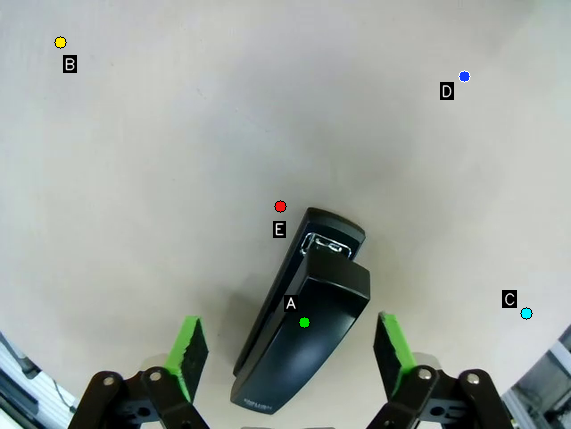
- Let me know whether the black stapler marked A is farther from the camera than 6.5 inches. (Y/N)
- N
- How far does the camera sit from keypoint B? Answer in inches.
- roughly 5.5 inches
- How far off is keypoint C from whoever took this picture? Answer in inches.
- roughly 7.1 inches
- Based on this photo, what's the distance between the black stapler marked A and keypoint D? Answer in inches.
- roughly 5.6 inches
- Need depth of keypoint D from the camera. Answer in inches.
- roughly 5.4 inches
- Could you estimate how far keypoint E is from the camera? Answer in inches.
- roughly 6.5 inches
